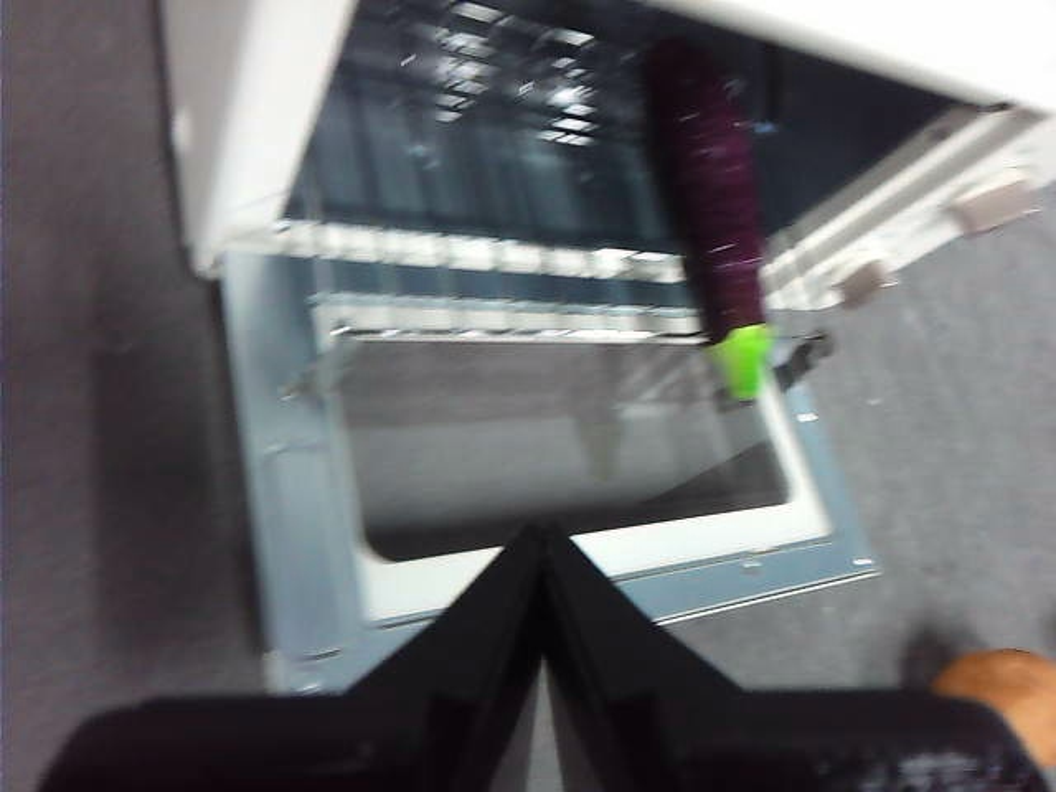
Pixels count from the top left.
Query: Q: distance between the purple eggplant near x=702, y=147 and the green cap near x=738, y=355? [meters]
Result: My estimate is 0.093m.
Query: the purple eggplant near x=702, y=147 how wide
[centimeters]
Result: Close to 3.7cm.
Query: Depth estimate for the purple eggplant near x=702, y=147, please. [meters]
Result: Depth: 0.326m.
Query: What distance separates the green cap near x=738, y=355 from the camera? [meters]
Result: It's 0.313m away.
